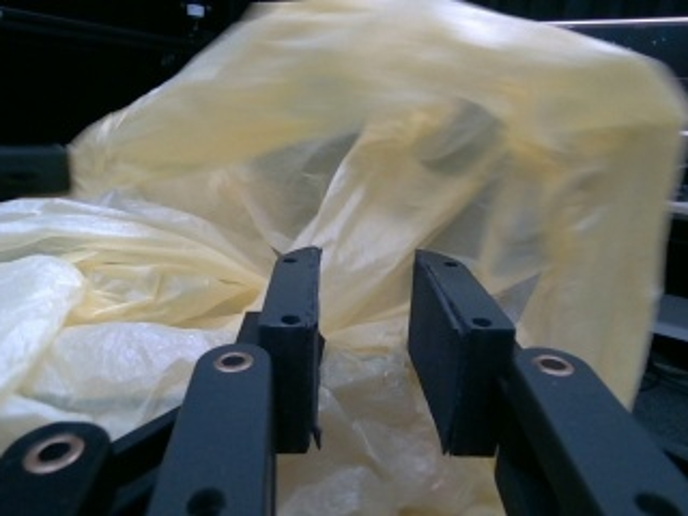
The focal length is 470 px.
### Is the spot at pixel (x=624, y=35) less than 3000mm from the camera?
yes

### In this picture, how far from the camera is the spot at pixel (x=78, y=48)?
40.7in, roughly.

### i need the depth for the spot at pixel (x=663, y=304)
Around 65.2in.

